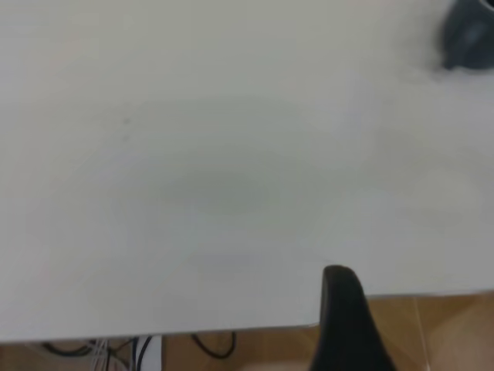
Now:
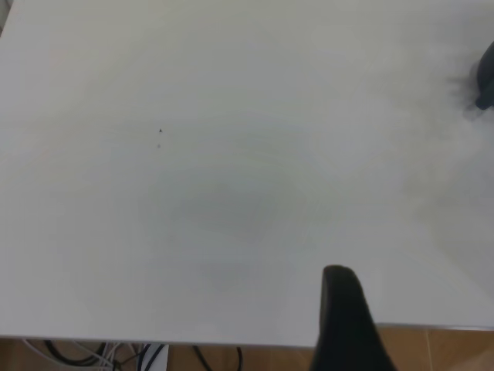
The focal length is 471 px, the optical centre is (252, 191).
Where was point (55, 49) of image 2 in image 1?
[7, 43]
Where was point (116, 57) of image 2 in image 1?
[72, 46]
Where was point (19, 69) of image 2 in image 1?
out of view
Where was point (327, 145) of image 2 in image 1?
[299, 120]
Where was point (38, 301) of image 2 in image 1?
[17, 307]
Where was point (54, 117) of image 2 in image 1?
[13, 115]
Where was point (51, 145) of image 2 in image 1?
[13, 145]
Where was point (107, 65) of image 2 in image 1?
[63, 55]
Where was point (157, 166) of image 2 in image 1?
[126, 157]
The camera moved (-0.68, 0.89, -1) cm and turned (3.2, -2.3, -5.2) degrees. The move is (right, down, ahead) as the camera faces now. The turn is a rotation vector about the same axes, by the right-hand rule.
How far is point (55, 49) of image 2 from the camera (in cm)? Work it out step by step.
Same point in image 1: (7, 43)
Lens distortion: small
Corrected for the turn = (7, 43) rotated by (-3.2, 2.3, 5.2) degrees = (47, 54)
Disparity in x = 47 - 55 = -8 px, too small to triangulate
Depth by eye ≈ 61.2 cm
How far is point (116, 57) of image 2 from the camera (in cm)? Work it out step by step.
Same point in image 1: (72, 46)
Lens distortion: small
Corrected for the turn = (72, 46) rotated by (-3.2, 2.3, 5.2) degrees = (108, 62)
Disparity in x = 108 - 116 = -8 px, too small to triangulate
Depth by eye ≈ 60.9 cm
